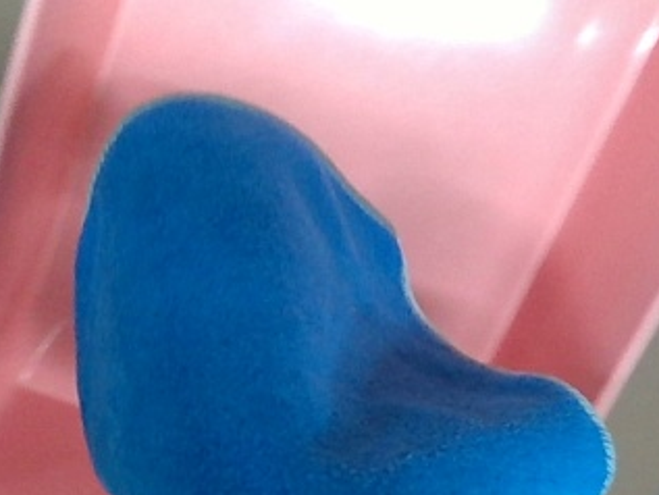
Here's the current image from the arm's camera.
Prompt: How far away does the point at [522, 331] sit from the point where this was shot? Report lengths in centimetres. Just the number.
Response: 38.6

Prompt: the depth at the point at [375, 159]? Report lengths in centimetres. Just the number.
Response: 37.4

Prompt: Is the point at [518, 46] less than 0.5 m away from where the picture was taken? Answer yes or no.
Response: Yes

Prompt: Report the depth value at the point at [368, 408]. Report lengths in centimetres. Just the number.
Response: 16.6

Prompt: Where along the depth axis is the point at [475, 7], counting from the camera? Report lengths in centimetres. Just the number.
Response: 35.8

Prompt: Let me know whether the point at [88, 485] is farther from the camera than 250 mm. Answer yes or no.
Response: Yes

